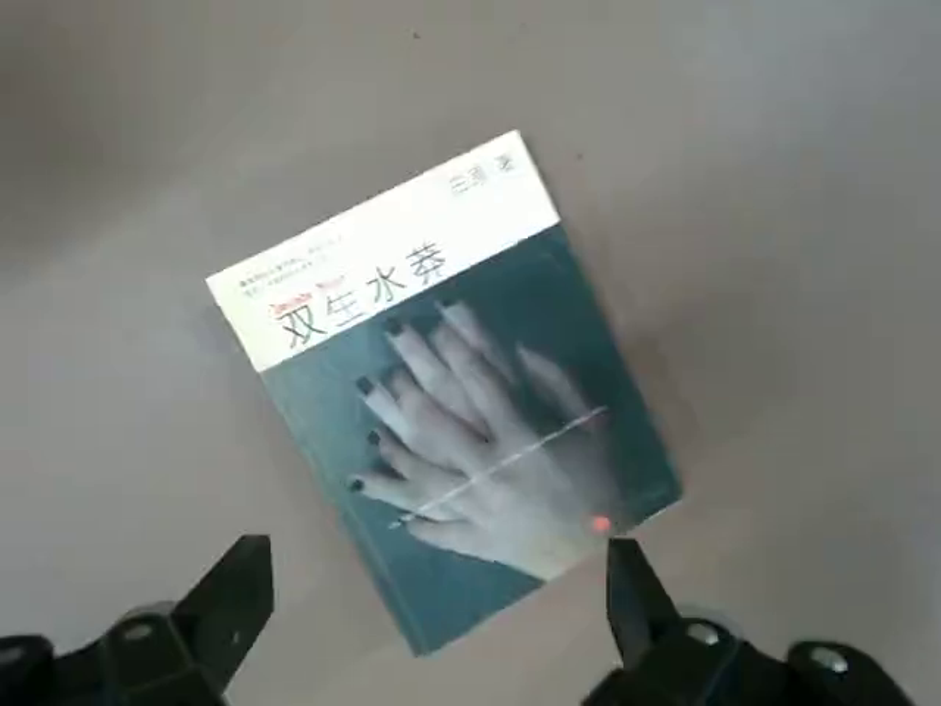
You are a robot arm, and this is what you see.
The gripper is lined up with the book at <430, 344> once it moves 0.6 in to the left and 1.7 in up.
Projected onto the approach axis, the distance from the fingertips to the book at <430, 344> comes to 5.2 in.
